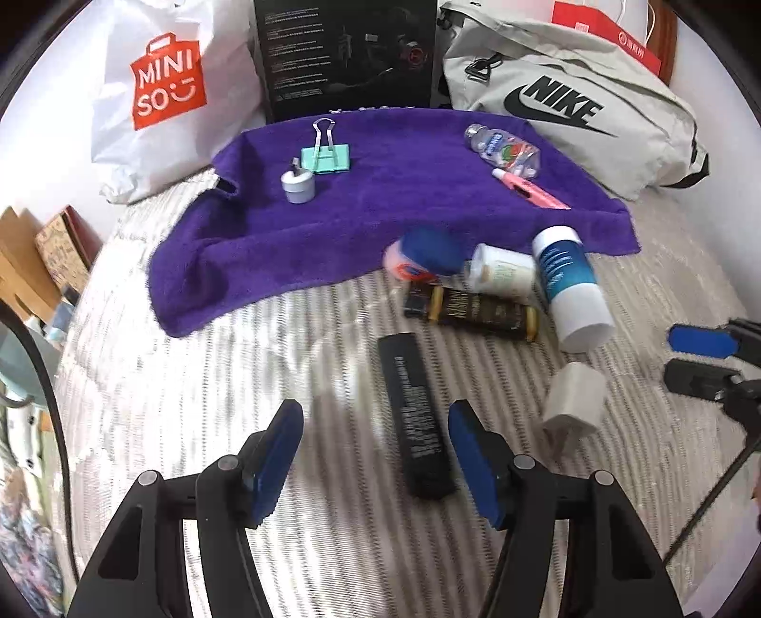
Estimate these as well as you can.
If the dark brown bottle at pixel (476, 312) got shoved away from the green binder clip, would it move to the right from the camera's view?
Yes.
If you stood in front of the camera looking at it, would the white charger plug be on your left?
Yes.
For someone facing the camera, would it be right to tell them the white charger plug is on their left compared to the black tube?
Yes.
A robot ignoring depth compares the image sizes of the green binder clip and the white charger plug. Would it overestimate or underestimate the true size of the green binder clip relative to the white charger plug?
Underestimate.
Suppose the picture is mirrored left-to-right. Is the dark brown bottle at pixel (476, 312) then to the left or right of the green binder clip?
Left.
Which direction, right or left, must x grow across the image so that the small white jar at pixel (502, 274) gets a larger x than the small grey cap at pixel (297, 187)?
Right.
